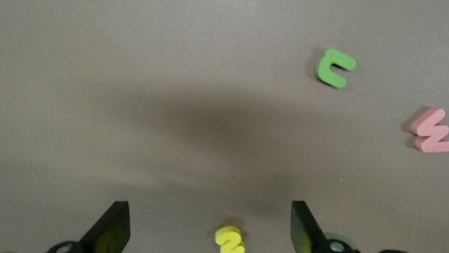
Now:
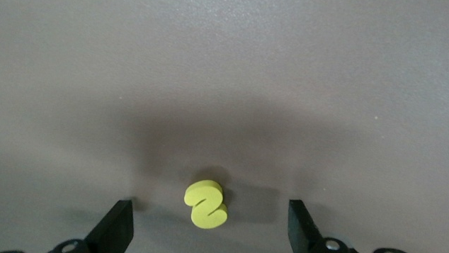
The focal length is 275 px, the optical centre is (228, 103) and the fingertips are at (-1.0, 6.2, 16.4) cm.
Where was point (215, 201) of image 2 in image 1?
[236, 240]
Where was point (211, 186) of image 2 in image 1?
[232, 231]
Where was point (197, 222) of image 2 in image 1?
out of view
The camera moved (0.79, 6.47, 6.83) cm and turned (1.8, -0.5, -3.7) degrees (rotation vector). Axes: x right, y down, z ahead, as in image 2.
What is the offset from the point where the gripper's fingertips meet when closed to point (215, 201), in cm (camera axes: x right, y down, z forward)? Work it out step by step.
In image 1: (236, 240)
Lens distortion: small
With the camera's turn undone = (236, 240) rotated by (-1.8, 0.5, 3.7) degrees = (229, 251)
Shift in y = 251 - 201 = 50 px
Pixels from centre = 251 - 103 = 148 px
Depth = (focal length * move down - pixels from centre * move ahead) / shift = (275 * 6.47 - 148 * 6.83) / 50 = (1779.25 - 1010.84) / 50 = 768.41 / 50 = 15.4 cm
Right of the camera = (x - centre x) * depth / focal length = (215 - 228) * 15.4 / 275 = -0.7 cm
Down from the camera = (y - centre y) * depth / focal length = (201 - 103) * 15.4 / 275 = 5.5 cm
From the fingertips = (right, down, depth) - fingertips = (-0.7, 5.5, 15.4) - (-1.0, 6.2, 16.4) = (0.3, -0.7, -1.0) cm
Between the fingers? yes
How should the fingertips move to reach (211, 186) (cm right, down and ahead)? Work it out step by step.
In image 1: (232, 231)
Lens distortion: small
With the camera's turn undone = (232, 231) rotated by (-1.8, 0.5, 3.7) degrees = (226, 242)
Shift in y = 242 - 186 = 56 px
Pixels from centre = 242 - 103 = 139 px
Depth = (focal length * move down - pixels from centre * move ahead) / shift = (275 * 6.47 - 139 * 6.83) / 56 = (1779.25 - 949.37) / 56 = 829.88 / 56 = 14.8 cm
Right of the camera = (x - centre x) * depth / focal length = (211 - 228) * 14.8 / 275 = -0.9 cm
Down from the camera = (y - centre y) * depth / focal length = (186 - 103) * 14.8 / 275 = 4.5 cm
From the fingertips = (right, down, depth) - fingertips = (-0.9, 4.5, 14.8) - (-1.0, 6.2, 16.4) = (0.1, -1.7, -1.6) cm
Between the fingers? no
